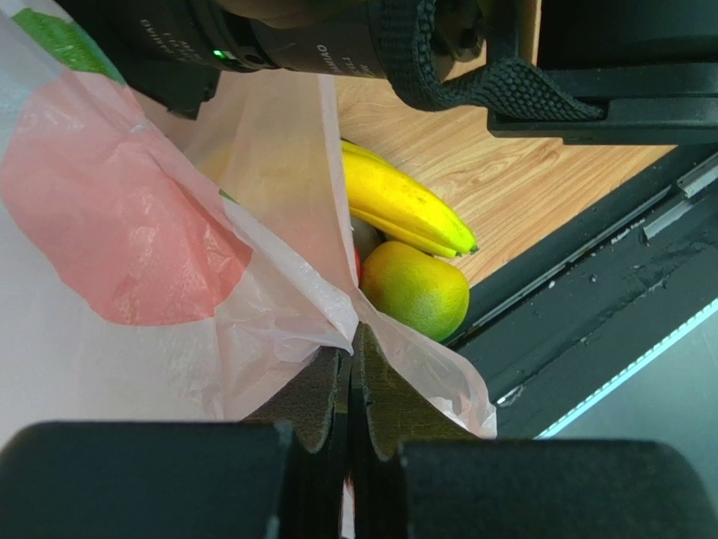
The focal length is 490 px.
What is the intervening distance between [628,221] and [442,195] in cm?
18.7

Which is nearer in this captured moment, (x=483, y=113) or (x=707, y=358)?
(x=483, y=113)

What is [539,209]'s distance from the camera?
411mm

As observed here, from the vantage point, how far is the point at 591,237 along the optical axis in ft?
1.423

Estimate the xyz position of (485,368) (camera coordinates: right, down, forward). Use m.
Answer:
(0.109, 0.085, 0.416)

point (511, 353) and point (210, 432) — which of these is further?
point (511, 353)

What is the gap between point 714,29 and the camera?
87 mm

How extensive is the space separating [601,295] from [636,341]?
63 millimetres

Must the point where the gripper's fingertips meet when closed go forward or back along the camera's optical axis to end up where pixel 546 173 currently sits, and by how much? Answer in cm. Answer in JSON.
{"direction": "forward", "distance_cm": 25.8}

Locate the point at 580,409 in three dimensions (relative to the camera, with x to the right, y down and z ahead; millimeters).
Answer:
(206, 130, 449)

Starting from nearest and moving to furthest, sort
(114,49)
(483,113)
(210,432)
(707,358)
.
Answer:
(210,432) → (114,49) → (483,113) → (707,358)

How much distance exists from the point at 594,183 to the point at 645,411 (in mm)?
231

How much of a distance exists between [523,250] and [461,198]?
7.5 centimetres

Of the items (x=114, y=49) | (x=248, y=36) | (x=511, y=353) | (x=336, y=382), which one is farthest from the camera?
(x=511, y=353)

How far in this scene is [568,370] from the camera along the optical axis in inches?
17.25

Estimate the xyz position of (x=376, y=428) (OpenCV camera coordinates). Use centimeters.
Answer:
(0.3, 2.4, 7.4)

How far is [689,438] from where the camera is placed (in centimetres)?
49.4

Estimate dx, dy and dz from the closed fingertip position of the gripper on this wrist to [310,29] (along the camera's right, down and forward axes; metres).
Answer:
(-0.009, -0.078, -0.033)

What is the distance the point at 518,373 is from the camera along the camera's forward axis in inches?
16.75

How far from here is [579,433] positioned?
0.453 meters

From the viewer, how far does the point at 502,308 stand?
419mm

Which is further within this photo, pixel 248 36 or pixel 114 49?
pixel 114 49

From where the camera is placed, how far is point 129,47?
0.162 metres

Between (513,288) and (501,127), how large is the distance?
0.322 metres

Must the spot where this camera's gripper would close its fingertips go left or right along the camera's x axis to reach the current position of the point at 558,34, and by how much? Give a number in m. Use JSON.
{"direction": "right", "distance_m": 0.045}

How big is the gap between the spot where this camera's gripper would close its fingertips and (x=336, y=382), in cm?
5.2
